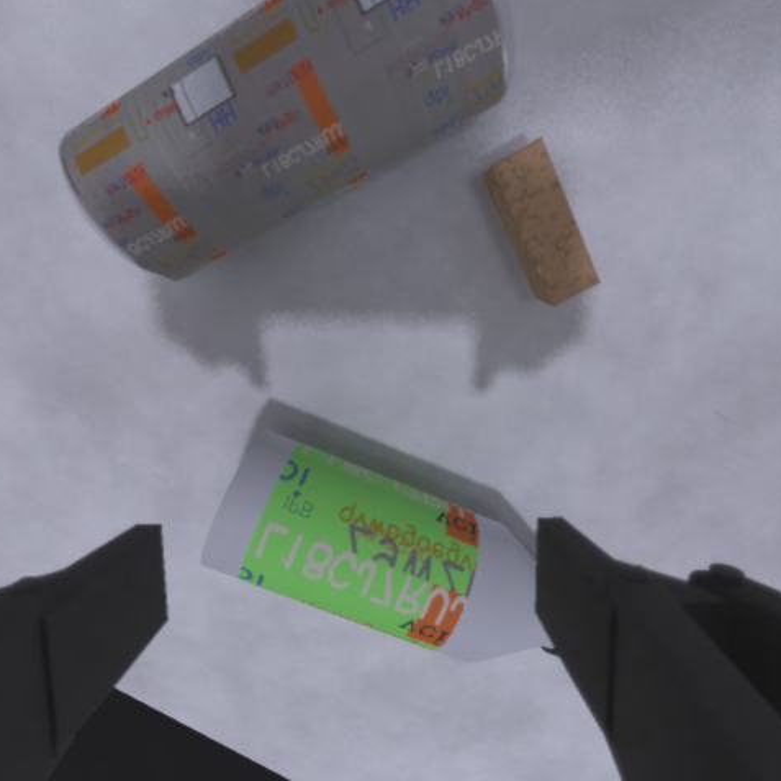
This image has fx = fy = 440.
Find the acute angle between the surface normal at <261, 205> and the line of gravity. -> about 56°
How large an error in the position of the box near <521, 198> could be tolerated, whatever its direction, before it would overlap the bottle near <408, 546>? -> about 9.1 cm
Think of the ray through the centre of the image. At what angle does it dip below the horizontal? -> about 71°
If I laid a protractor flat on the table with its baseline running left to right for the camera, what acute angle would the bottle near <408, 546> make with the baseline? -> about 23°
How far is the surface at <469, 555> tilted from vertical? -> about 33°
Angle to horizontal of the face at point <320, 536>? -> about 31°
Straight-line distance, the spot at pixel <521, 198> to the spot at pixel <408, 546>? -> about 12.9 cm
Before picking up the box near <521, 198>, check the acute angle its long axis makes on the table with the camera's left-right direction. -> about 61°
